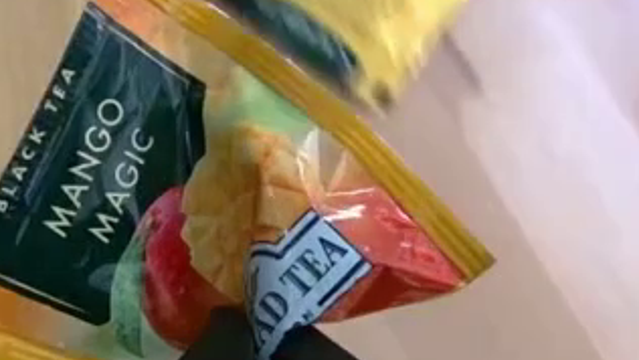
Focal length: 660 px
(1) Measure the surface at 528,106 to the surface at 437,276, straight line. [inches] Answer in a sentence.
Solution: I'd say 3.8 inches.
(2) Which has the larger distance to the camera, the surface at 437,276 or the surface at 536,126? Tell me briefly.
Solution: Farther: the surface at 536,126
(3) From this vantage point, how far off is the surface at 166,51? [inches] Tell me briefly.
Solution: 4.4 inches, roughly.
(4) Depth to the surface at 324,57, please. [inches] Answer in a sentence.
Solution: It's about 6.9 inches away.
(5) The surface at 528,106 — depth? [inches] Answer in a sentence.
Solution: I'd estimate 7.4 inches.
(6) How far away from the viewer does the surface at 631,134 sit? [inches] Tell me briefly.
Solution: Somewhere near 7.6 inches.
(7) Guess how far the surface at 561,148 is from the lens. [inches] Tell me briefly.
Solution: Approximately 7.4 inches.
